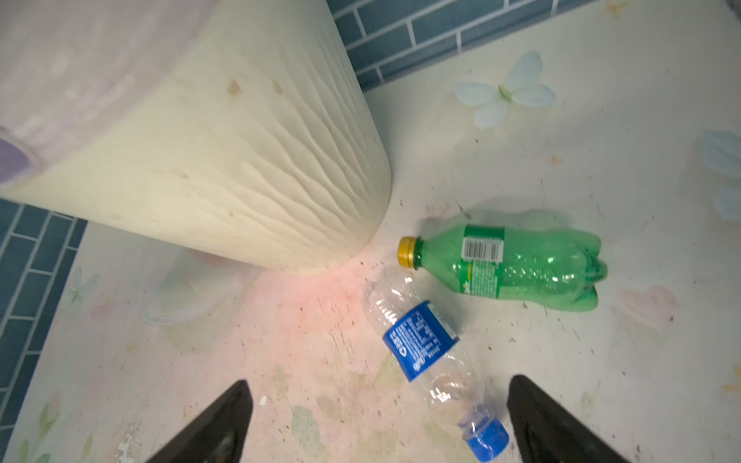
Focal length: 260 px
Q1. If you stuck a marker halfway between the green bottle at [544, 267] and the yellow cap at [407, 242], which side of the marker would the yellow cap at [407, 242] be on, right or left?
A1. left

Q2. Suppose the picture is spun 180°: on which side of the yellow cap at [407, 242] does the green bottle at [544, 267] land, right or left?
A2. left

